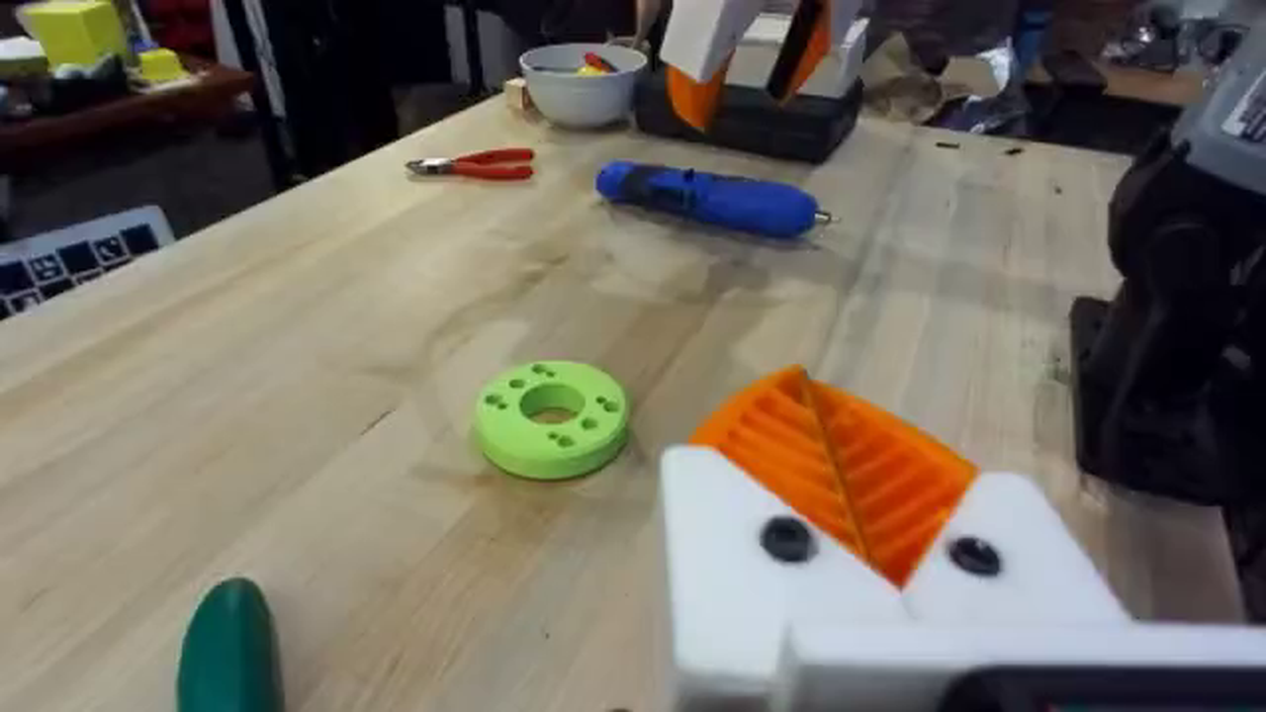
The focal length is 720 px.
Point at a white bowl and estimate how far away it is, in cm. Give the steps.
Position in the image: (584, 82)
Opposite edges: (527, 86), (632, 86)
Apparent span = 632 - 527 = 105 px
Real span ≈ 12.2 cm
Depth = focal length × real span / apparent span = 720 × 12.2 / 105 = 83.7 cm
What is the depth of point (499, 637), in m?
0.319
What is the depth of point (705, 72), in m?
0.419
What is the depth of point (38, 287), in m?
1.289
